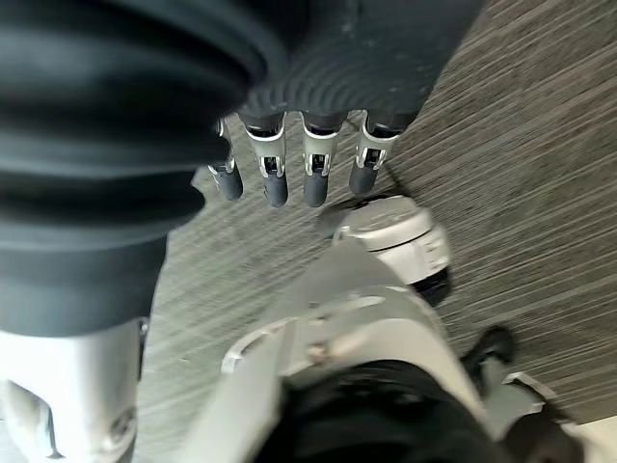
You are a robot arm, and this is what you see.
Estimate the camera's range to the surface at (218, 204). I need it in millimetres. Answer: The depth of the surface at (218, 204) is 706 millimetres.
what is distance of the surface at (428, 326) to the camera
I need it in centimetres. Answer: From the viewpoint of this photo, the surface at (428, 326) is 16.0 centimetres away.
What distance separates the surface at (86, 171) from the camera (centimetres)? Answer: The surface at (86, 171) appears at a camera distance of 6.1 centimetres.
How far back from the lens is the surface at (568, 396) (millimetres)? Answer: From the viewpoint of this photo, the surface at (568, 396) is 613 millimetres away.
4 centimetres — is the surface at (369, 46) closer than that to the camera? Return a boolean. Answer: false
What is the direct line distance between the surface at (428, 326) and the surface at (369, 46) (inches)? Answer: Straight-line distance, the surface at (428, 326) to the surface at (369, 46): 5.4 inches.
